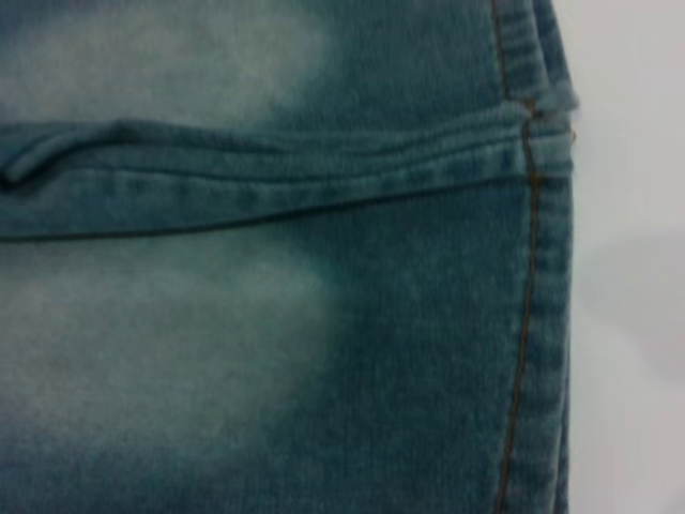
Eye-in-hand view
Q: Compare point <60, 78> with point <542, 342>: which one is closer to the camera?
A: Point <542, 342>.
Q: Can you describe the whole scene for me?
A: Blue denim fabric with faded, lighter patches fills most of the view, and a raised, folded seam runs across it. On the right, the cloth ends in edges sewn with brownish thread. Beyond them is a plain whitish surface with a soft shadow, and the picture is somewhat blurry.
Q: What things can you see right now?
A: I can see blue denim, probably a pair of jeans, with stitched hems, lying against a pale, plain surface.
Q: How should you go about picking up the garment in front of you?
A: I should pinch a fold of the fabric gently but firmly and lift slowly so it doesn't slip or bunch up.
